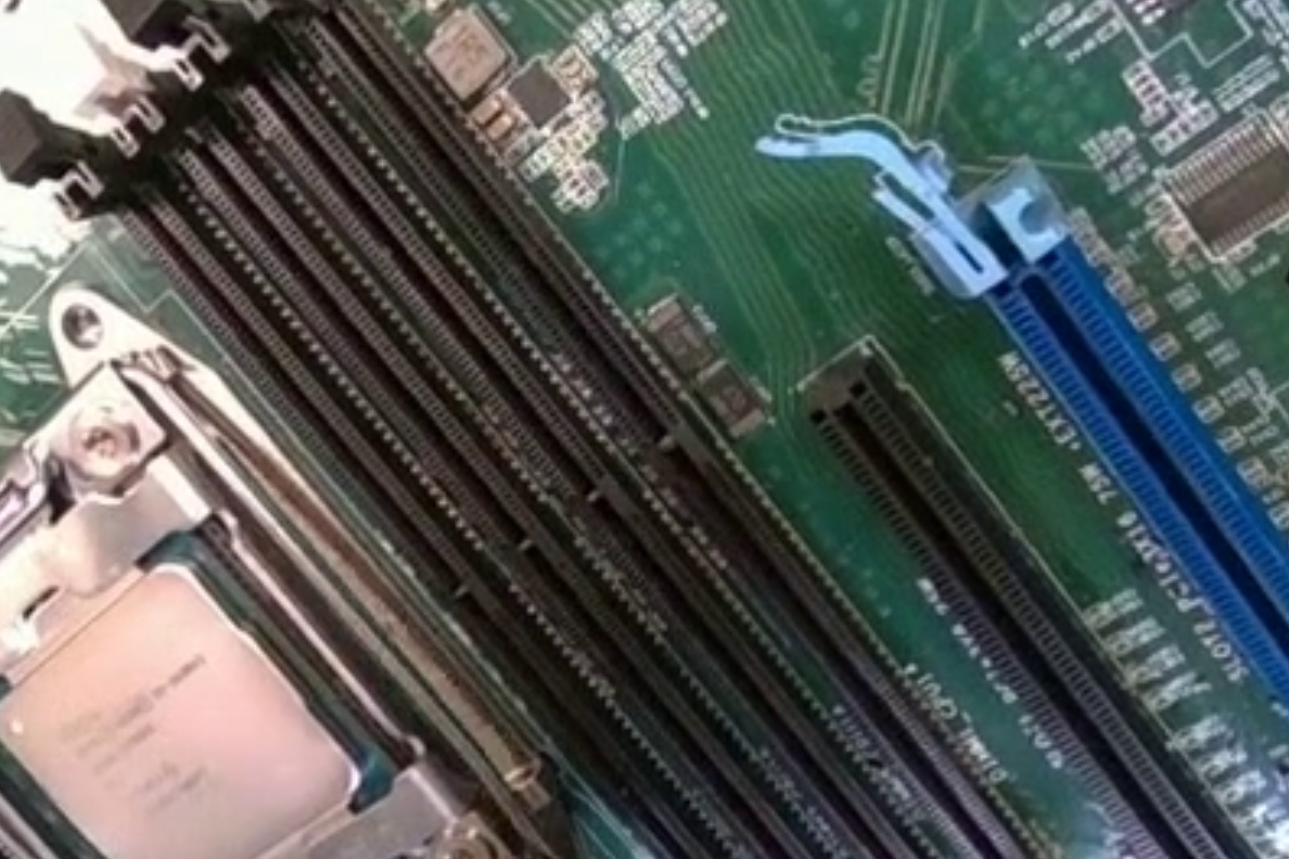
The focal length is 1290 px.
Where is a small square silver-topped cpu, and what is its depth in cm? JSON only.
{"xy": [167, 736], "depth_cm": 17.0}
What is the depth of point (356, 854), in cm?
17.0
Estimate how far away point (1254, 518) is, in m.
0.123
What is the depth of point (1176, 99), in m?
0.121
